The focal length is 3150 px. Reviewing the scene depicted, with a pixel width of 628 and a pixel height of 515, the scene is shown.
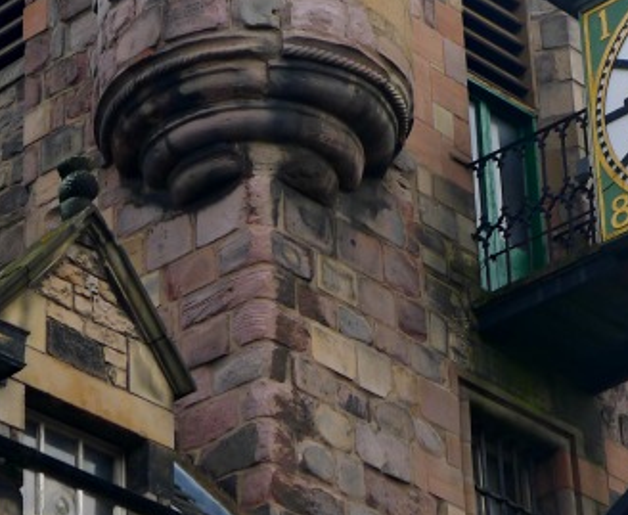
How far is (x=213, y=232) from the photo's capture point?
60.7ft

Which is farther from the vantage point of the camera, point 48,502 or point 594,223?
point 594,223

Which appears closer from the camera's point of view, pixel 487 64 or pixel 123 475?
pixel 123 475

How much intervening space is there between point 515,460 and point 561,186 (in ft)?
5.92

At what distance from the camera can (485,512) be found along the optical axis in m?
19.3

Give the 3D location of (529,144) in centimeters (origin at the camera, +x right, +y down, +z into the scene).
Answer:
(144, -75, 2101)

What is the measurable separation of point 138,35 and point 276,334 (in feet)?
7.21

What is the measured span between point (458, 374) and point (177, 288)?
1.87 m

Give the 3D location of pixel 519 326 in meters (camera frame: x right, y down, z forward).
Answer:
(1.27, 0.42, 19.40)

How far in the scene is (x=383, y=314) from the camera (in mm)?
18748

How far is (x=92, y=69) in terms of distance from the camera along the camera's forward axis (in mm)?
20063

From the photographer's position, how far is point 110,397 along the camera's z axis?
53.6 feet

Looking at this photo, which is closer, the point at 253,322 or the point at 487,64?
the point at 253,322

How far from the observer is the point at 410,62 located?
19557 millimetres

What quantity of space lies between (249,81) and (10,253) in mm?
2442

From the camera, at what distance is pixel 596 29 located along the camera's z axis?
19.5 meters

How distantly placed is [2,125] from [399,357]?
3708mm

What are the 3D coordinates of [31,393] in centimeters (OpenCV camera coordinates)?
(-143, 69, 1591)

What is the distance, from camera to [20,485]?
1530 cm

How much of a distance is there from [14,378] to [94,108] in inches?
151

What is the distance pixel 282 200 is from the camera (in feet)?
60.7
